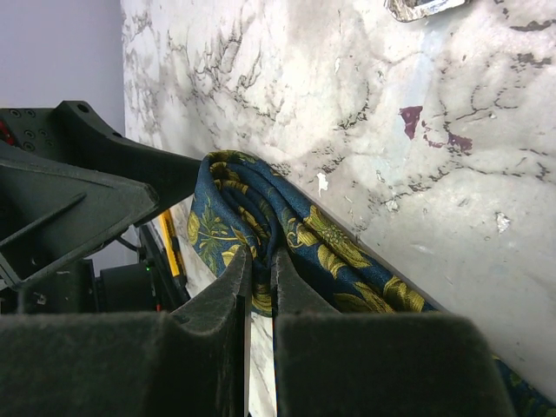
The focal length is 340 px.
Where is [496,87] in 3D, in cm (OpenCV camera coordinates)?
(5.0, -2.9, 7.8)

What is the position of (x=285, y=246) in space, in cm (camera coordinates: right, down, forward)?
(0.2, 1.5, 14.1)

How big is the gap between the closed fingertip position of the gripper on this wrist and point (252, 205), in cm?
2.3

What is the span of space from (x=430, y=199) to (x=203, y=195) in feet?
0.313

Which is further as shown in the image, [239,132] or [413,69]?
[239,132]

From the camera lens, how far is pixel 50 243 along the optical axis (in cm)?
17.2

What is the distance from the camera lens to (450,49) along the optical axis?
8.6 cm

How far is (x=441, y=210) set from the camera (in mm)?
93

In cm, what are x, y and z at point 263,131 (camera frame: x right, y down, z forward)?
(-0.9, -4.0, 17.1)

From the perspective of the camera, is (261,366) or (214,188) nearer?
(214,188)

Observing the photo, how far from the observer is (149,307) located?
0.388 meters

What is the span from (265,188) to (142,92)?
0.324m

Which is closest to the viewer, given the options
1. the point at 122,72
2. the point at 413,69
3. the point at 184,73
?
the point at 413,69

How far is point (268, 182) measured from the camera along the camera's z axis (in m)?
0.157

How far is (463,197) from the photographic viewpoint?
0.288 feet

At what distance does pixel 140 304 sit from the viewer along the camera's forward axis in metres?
0.380

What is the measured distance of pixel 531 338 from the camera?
0.255ft

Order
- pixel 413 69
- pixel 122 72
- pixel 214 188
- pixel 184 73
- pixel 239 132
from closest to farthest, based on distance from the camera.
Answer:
pixel 413 69 < pixel 214 188 < pixel 239 132 < pixel 184 73 < pixel 122 72

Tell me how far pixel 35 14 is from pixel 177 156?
1.391ft

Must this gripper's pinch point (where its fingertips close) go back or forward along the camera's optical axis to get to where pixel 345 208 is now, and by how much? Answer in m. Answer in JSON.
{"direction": "back", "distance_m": 0.023}

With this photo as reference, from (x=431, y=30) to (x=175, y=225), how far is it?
0.949 ft

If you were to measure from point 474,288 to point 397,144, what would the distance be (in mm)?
46

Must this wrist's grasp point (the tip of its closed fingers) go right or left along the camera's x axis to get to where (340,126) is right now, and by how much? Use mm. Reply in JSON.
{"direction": "right", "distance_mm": 28}

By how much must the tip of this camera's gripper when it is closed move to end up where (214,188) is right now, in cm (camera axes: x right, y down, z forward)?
(-2.4, -3.0, 0.2)

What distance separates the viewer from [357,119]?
11.6 centimetres

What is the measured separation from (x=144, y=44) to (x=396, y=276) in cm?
37.9

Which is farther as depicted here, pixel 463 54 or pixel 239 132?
pixel 239 132
